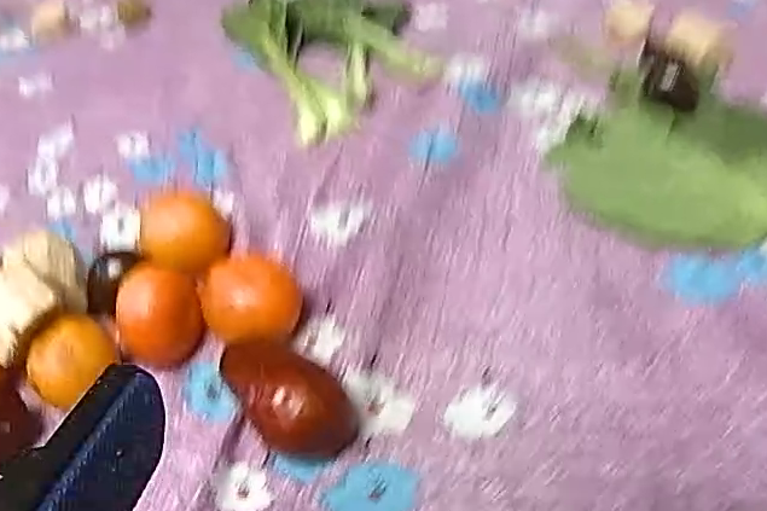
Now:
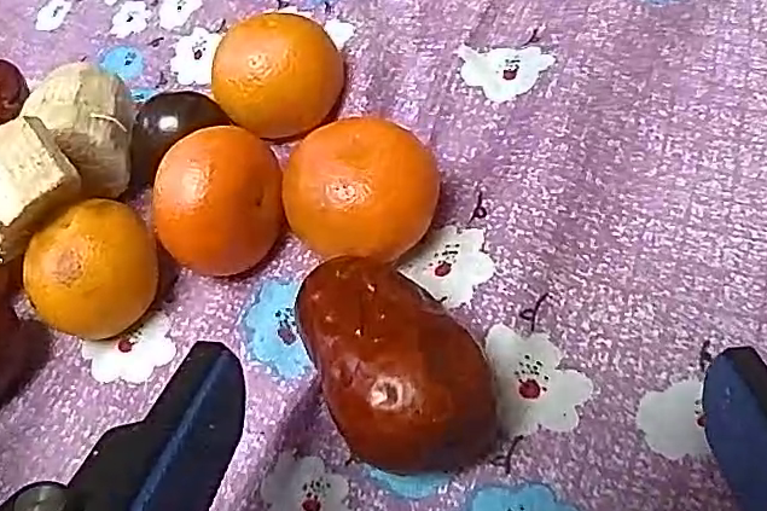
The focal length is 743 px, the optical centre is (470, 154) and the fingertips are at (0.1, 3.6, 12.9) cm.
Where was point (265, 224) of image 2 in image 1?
[191, 328]
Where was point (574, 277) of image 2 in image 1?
[396, 341]
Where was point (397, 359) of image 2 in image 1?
[286, 378]
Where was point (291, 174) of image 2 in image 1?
[205, 292]
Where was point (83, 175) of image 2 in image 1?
[63, 302]
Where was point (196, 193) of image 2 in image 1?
[145, 308]
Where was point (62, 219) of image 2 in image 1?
[54, 328]
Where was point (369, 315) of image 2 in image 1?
[266, 358]
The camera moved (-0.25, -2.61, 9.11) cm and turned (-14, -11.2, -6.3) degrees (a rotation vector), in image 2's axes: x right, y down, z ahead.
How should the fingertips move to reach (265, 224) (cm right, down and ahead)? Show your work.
Same point in image 1: (191, 328)
Lens distortion: too large to triangulate
Depth: about 16.0 cm
Right of the camera: about -4.6 cm
Down from the camera: about 1.5 cm
Offset = (right, down, depth) - fingertips = (-4.6, 1.5, 16.0) - (0.1, 3.6, 12.9) = (-4.7, -2.1, 3.1) cm
Would the fingertips close on that exact spot? no
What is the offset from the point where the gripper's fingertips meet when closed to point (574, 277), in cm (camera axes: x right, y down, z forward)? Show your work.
Same point in image 1: (396, 341)
Lens distortion: small
Corrected for the turn = (396, 341) rotated by (14, 11.2, 6.3) degrees = (533, 154)
Disparity in y = 154 - 277 = -123 px
Pixels from centre = 154 - 154 = 0 px
Depth = (focal length * move down - pixels from centre * move ahead) / disparity = (743 * (-2.61) - 0 * 9.11) / (-123) = (-1939.23 - 0) / (-123) = -1939.23 / (-123) = 15.8 cm
Right of the camera = (x - centre x) * depth / focal length = (574 - 470) * 15.8 / 743 = 2.2 cm
Down from the camera = (y - centre y) * depth / focal length = (277 - 154) * 15.8 / 743 = 2.6 cm
Offset = (right, down, depth) - fingertips = (2.2, 2.6, 15.8) - (0.1, 3.6, 12.9) = (2.1, -1.0, 2.9) cm
Would the fingertips close on that exact spot? no
